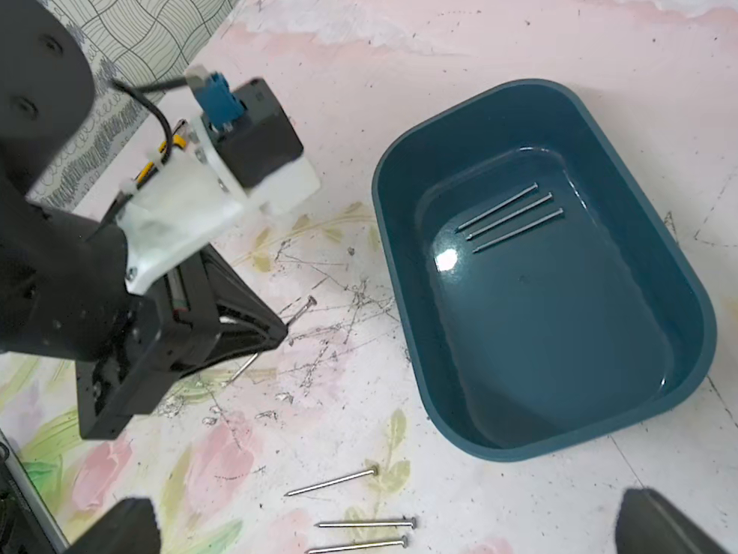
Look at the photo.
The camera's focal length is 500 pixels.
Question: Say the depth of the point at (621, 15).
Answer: 0.444 metres.

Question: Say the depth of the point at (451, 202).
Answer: 0.428 metres.

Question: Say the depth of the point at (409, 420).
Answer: 0.371 metres.

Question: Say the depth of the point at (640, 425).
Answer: 0.309 metres.

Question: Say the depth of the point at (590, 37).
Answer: 0.448 metres.

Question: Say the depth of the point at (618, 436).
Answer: 0.312 metres.

